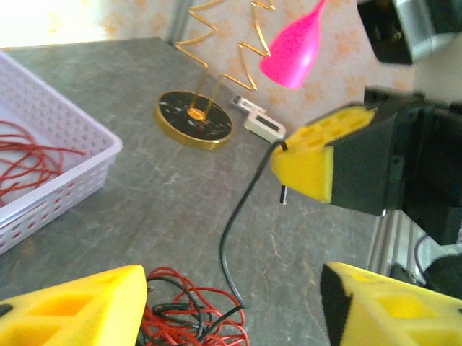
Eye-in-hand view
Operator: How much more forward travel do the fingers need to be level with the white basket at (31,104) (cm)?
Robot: 29.0 cm
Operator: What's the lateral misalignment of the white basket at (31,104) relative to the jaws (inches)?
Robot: left by 10.1 in
